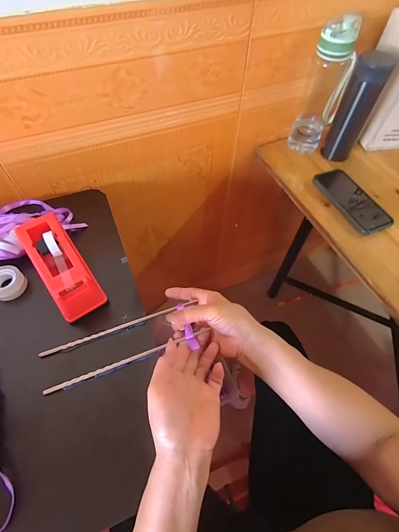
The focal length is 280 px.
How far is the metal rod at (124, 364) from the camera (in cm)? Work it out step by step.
Opposite edges: (42, 394), (207, 330)
Real size ≈ 23.4 cm
Size in the image = √((207 − 42)² + (394 − 330)²) = 177 px
Depth = focal length × real size ÷ size in the image = 280 × 23.4 ÷ 177 = 37.0 cm
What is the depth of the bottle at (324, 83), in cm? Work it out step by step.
Opposite edges: (348, 14), (305, 152)
Real size ≈ 29.4 cm
Size in the image = √((348 − 305)² + (152 − 14)²) = 145 px
Depth = focal length × real size ÷ size in the image = 280 × 29.4 ÷ 145 = 56.8 cm
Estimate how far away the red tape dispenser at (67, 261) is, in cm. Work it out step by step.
Opposite edges: (32, 219), (90, 312)
Real size ≈ 15.9 cm
Size in the image = √((90 − 32)² + (312 − 219)²) = 110 px
Depth = focal length × real size ÷ size in the image = 280 × 15.9 ÷ 110 = 40.5 cm
